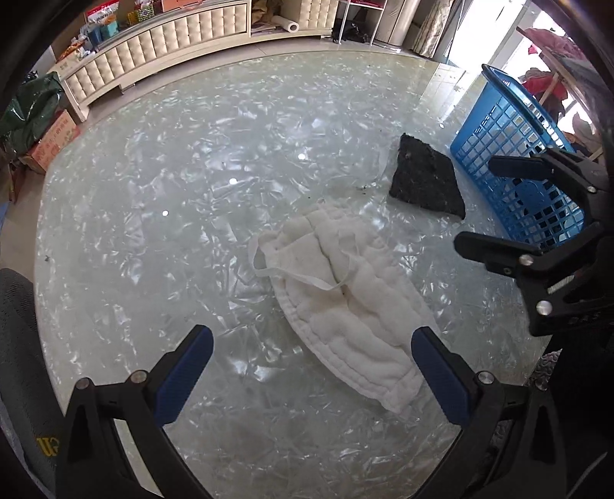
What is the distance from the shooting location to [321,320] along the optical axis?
152mm

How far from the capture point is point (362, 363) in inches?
5.62

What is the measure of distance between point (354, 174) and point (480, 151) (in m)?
0.158

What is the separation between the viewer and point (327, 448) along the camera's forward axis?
13.4 cm

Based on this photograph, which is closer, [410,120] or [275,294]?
[275,294]

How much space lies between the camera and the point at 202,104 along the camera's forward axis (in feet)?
0.710

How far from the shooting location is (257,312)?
16.0cm

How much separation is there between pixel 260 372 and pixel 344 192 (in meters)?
0.161

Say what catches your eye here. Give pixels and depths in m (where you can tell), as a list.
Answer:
- white quilted cloth [345, 295]: 0.155 m
- blue plastic basket [510, 153]
- glass table [172, 191]

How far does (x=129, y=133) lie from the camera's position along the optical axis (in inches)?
7.60

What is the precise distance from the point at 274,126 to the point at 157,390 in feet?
0.788

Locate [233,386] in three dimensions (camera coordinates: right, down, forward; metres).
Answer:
(-0.054, 0.091, 0.142)

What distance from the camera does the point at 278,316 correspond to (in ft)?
0.530

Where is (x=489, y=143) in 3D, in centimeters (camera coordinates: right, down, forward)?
(19.4, -12.3, 17.5)

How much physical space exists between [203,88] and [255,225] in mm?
226

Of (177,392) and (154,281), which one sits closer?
(177,392)

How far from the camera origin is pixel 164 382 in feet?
0.204

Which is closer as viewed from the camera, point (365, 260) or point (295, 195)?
point (365, 260)
